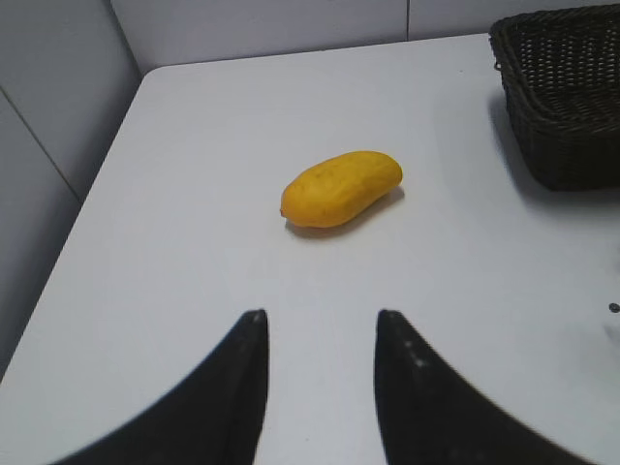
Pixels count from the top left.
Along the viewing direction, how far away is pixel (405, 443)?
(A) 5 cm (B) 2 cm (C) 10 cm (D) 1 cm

(C) 10 cm

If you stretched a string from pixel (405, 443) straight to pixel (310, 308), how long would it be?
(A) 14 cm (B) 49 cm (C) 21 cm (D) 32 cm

(D) 32 cm

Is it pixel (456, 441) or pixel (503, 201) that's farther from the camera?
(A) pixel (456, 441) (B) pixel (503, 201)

(B) pixel (503, 201)

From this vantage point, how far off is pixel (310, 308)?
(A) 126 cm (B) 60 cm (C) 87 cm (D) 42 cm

(D) 42 cm

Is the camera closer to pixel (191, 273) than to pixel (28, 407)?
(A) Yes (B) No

(B) No

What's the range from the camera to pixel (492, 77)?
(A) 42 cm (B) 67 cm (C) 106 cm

(B) 67 cm

